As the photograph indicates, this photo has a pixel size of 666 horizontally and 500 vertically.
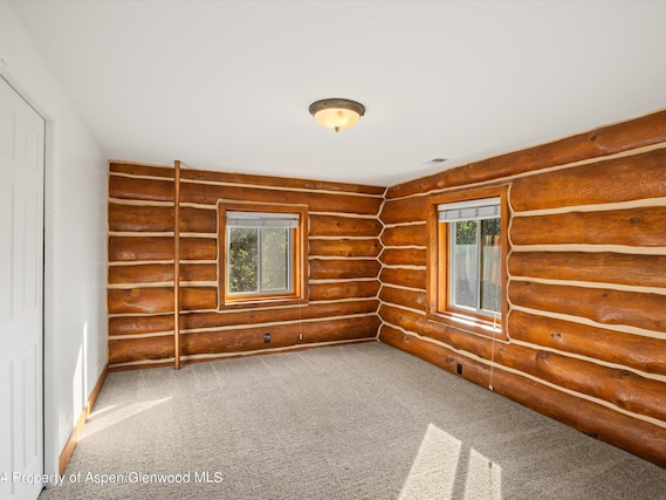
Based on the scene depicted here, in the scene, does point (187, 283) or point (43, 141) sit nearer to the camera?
point (43, 141)

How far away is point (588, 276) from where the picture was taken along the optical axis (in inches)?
120

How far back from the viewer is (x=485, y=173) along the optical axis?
13.2 feet

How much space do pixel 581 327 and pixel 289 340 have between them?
11.4 feet

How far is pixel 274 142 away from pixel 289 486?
276 cm

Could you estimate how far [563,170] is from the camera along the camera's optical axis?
3.23 meters

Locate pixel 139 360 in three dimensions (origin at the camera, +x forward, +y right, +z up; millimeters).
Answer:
(4571, -2278, -1299)

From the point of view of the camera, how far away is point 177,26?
175 centimetres

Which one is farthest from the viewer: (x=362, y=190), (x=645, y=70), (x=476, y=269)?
(x=362, y=190)

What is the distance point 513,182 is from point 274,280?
3.29m

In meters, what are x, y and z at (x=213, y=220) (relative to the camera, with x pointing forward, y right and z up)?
(4.87, -1.50, 0.37)

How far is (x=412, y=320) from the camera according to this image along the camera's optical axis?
5.19 meters

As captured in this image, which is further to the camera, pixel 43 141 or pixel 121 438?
pixel 121 438

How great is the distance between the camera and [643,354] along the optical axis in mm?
2660

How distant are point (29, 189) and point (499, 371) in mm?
4036

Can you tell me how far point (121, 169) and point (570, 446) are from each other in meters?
5.07

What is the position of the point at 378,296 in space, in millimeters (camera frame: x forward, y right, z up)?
(5961, 712, -729)

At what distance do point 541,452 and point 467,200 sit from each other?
2.57 meters

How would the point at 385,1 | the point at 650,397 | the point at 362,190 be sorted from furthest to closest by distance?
the point at 362,190 > the point at 650,397 > the point at 385,1

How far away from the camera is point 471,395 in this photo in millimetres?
3799

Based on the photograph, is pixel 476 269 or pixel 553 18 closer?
pixel 553 18

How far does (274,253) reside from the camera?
17.8 feet

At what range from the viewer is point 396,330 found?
5540mm
